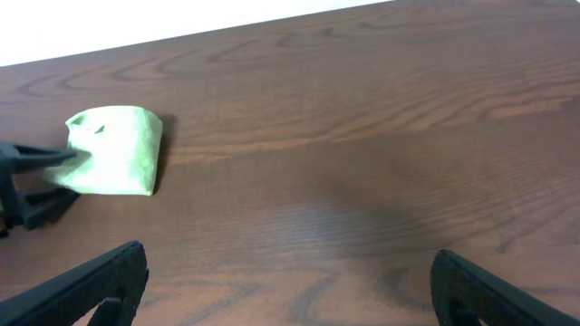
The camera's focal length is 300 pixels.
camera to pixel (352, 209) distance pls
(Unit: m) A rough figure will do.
0.36m

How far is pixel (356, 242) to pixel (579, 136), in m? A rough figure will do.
0.32m

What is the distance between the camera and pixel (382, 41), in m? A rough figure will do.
0.53m

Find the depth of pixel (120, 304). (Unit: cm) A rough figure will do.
8cm

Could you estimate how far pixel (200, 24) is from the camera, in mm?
625mm

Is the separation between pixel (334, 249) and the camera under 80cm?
yes

